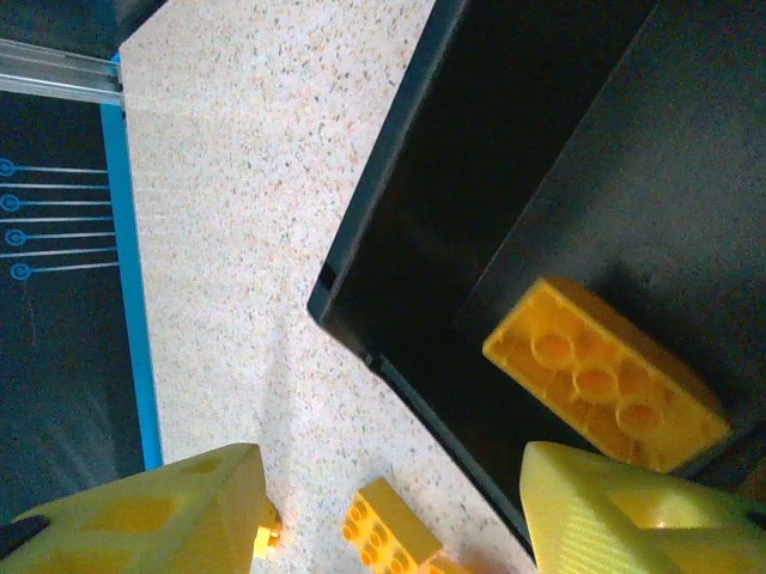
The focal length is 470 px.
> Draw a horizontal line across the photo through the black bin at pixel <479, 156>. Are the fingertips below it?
yes
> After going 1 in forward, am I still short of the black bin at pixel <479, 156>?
yes
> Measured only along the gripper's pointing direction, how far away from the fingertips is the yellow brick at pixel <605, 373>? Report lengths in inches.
1.8 in
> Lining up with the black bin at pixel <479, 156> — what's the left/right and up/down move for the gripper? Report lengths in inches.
1.0 in right, then 1.9 in up
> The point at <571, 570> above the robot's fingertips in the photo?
no
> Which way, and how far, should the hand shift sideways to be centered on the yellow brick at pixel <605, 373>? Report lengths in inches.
2.5 in right
